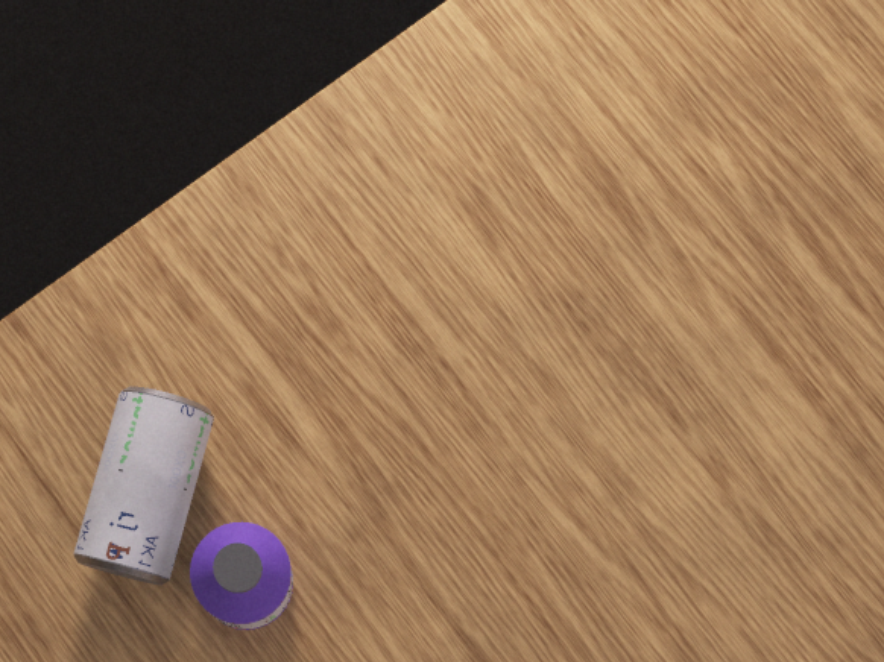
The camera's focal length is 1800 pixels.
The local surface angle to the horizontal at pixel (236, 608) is 53 degrees.
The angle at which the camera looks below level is 77 degrees.
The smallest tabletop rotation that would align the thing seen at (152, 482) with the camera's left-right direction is 76 degrees.
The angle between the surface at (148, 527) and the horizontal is 25 degrees.
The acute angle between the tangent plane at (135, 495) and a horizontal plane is 1 degree.
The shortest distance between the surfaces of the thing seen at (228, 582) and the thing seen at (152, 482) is 1.6cm.
